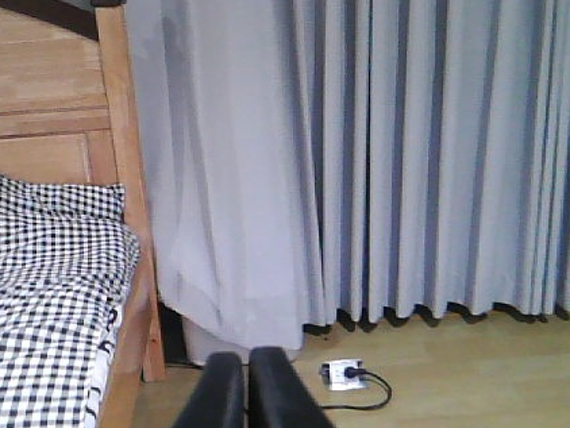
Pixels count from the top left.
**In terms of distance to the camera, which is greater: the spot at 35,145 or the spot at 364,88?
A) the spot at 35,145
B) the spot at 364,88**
B

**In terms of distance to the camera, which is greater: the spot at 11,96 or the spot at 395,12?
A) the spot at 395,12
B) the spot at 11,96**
A

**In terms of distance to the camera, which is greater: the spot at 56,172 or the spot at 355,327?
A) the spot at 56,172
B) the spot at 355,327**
B

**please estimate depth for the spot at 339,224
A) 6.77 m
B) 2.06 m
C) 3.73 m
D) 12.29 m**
B

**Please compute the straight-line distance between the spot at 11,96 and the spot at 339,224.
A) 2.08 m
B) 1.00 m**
B

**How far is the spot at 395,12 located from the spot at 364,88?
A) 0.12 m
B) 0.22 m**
B

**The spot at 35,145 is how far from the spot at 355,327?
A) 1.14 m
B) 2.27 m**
A

